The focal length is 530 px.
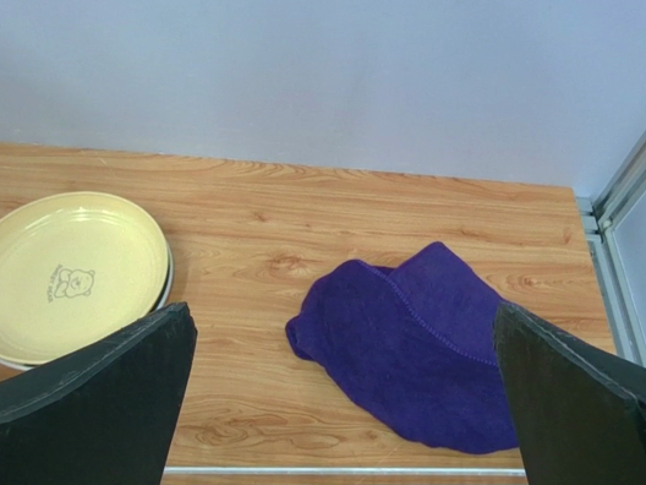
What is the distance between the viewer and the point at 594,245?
2.127 feet

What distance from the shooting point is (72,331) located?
522 millimetres

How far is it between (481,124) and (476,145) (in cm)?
3.2

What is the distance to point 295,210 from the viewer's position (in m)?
0.637

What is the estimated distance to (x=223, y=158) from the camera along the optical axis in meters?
0.678

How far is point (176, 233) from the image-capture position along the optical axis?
610 mm

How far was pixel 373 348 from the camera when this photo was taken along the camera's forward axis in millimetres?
517

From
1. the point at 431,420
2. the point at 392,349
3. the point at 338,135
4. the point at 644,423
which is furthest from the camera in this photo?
the point at 338,135

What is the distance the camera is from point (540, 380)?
113 millimetres

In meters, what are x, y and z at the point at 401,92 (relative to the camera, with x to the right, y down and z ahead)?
(0.087, -0.164, 0.576)

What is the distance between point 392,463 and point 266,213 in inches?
12.32

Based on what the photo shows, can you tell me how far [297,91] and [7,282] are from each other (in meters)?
0.360

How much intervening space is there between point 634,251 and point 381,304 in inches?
13.63

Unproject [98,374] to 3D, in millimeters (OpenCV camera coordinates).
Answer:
(-40, 24, 96)

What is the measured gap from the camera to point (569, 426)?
9.9 cm

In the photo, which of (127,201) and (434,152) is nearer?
(127,201)

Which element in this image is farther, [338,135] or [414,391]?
[338,135]
